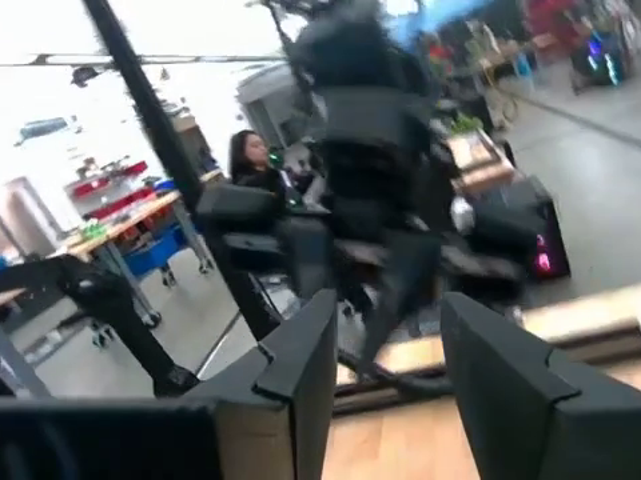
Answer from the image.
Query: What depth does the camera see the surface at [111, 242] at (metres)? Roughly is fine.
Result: 4.24 metres.
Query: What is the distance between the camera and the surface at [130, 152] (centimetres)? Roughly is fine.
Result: 519 centimetres.
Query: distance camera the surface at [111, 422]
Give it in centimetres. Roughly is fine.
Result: 3 centimetres.
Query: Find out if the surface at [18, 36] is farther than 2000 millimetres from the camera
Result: Yep.
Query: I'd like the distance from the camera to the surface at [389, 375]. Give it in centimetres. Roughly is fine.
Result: 77 centimetres.
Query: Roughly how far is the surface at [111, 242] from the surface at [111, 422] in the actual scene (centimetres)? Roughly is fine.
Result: 464 centimetres.
